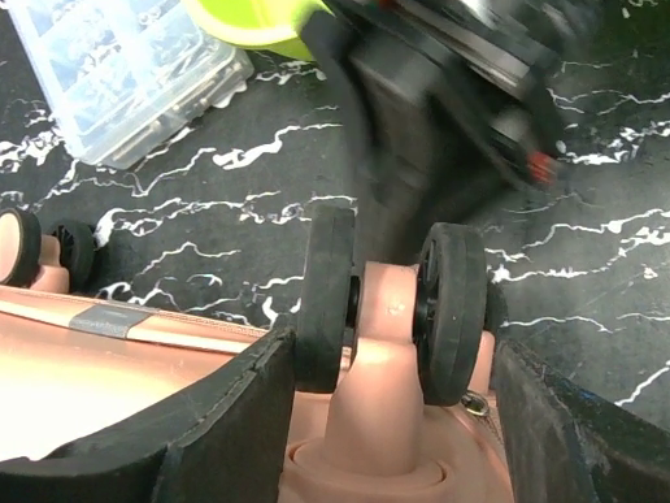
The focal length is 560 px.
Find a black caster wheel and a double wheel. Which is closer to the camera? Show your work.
Black caster wheel: at (73, 234), depth ≈ 40.6 cm
Double wheel: at (451, 283), depth ≈ 14.0 cm
Depths: 14.0 < 40.6
Closer: double wheel
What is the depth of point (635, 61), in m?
0.320
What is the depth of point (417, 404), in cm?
14.4
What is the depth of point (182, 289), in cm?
39.3
